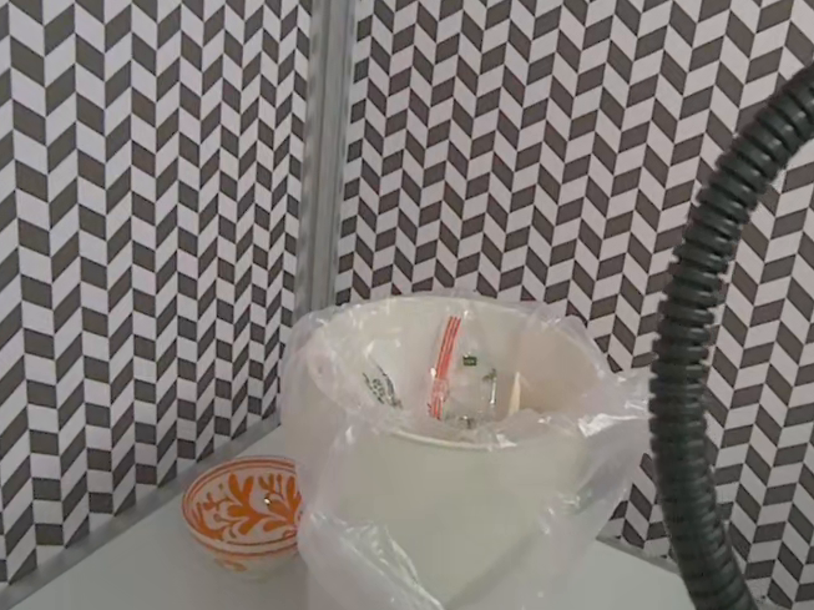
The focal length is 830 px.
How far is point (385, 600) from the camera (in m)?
0.451
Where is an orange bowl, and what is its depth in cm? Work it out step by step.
Pixel: (242, 494)
Opposite edges: (240, 458), (240, 574)
Size in pixels = 574 - 458 = 116 px
True size ≈ 8.7 cm
Depth = focal length × true size / size in pixels = 830 × 8.7 / 116 = 62.2 cm
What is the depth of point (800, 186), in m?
0.679
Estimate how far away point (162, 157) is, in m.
0.668
